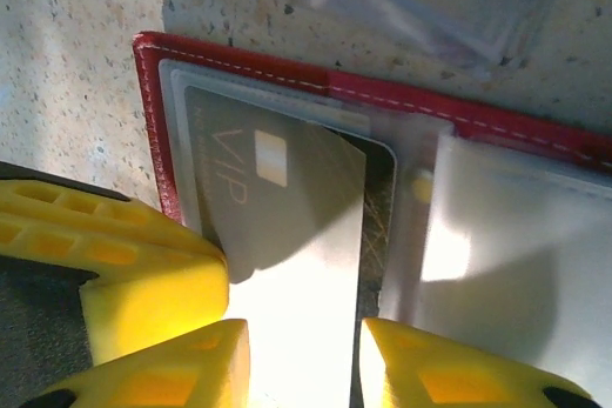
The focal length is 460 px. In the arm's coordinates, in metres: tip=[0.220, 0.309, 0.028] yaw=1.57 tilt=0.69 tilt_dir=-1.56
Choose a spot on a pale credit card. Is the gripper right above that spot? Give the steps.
Pale credit card: at (274, 202)
Where the gripper would land: (336, 310)
Error right in the image ~ -0.017 m
Error up in the image ~ 0.021 m
Image right, in the arm's axes = (cos(yaw), sin(yaw)) = (cos(1.57), sin(1.57)) = (0.001, 1.000)
Image up, in the arm's axes = (-sin(yaw), cos(yaw)) = (-1.000, 0.001)
Move = error right * image right + error up * image up = -0.017 * (0.001, 1.000) + 0.021 * (-1.000, 0.001) = (-0.021, -0.017) m
Goal = tip + move = (0.220, 0.309) + (-0.021, -0.017) = (0.199, 0.292) m
Distance to move = sqrt((-0.021)**2 + (-0.017)**2) = 0.027 m
Lined up (within 0.02 m)? 0.027 >= 0.02, so no
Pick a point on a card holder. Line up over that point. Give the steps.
Card holder: at (274, 73)
Where the gripper would land: (336, 310)
Error right in the image ~ -0.018 m
Error up in the image ~ 0.049 m
Image right, in the arm's axes = (cos(yaw), sin(yaw)) = (cos(1.57), sin(1.57)) = (0.001, 1.000)
Image up, in the arm's axes = (-sin(yaw), cos(yaw)) = (-1.000, 0.001)
Move = error right * image right + error up * image up = -0.018 * (0.001, 1.000) + 0.049 * (-1.000, 0.001) = (-0.049, -0.018) m
Goal = tip + move = (0.220, 0.309) + (-0.049, -0.018) = (0.171, 0.291) m
Distance to move = sqrt((-0.049)**2 + (-0.018)**2) = 0.052 m
Lined up to begin with (within 0.02 m)? 0.052 >= 0.02, so no
